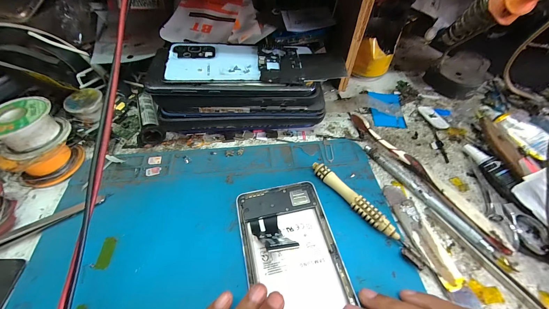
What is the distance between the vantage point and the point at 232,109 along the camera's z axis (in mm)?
228

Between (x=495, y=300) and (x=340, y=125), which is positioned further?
(x=340, y=125)

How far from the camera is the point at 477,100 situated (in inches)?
12.38

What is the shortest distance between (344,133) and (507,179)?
15.8 centimetres

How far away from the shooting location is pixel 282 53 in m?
0.25

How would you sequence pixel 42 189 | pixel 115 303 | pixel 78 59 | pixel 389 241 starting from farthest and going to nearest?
pixel 78 59
pixel 42 189
pixel 389 241
pixel 115 303

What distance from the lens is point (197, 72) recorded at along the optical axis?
21.2 cm

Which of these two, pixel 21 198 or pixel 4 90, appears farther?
pixel 4 90

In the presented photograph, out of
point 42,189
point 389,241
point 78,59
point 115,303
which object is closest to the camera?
point 115,303

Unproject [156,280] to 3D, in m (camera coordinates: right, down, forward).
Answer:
(-0.089, 0.095, 0.175)

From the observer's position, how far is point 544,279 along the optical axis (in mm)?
181

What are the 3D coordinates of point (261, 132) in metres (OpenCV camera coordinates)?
(-0.015, -0.025, 0.265)

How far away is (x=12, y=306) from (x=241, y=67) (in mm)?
252

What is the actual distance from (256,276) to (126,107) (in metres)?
0.25

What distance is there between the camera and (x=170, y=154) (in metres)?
0.24

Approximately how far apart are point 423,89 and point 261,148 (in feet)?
0.81

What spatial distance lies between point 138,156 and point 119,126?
0.05 m

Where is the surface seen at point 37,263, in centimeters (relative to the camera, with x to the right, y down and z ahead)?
(-18.6, 8.5, 18.1)

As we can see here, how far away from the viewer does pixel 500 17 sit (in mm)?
221

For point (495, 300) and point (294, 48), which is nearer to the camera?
point (495, 300)

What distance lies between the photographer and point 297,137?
0.867 feet

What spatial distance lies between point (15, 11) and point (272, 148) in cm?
29.4

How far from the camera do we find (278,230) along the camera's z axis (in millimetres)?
190
